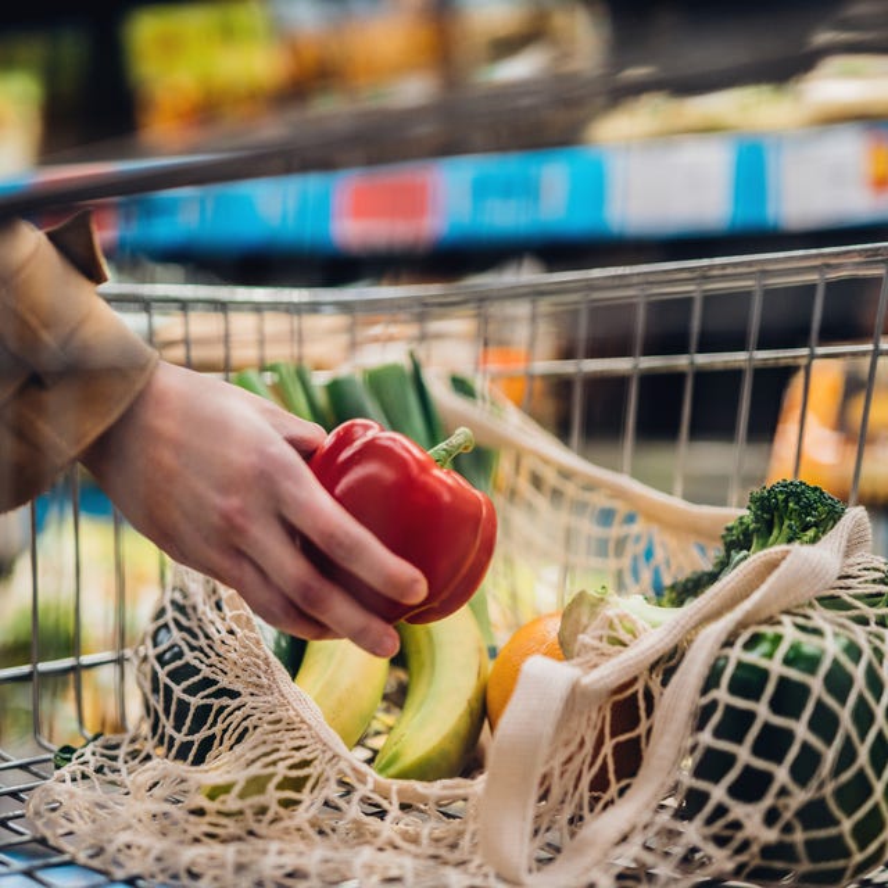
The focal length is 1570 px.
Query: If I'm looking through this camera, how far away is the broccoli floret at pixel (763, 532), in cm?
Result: 66.6
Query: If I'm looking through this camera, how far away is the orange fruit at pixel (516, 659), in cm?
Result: 69.2
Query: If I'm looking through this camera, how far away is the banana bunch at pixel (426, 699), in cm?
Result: 71.1
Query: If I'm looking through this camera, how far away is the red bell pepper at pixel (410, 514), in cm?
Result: 60.8
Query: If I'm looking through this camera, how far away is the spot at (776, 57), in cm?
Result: 38.8
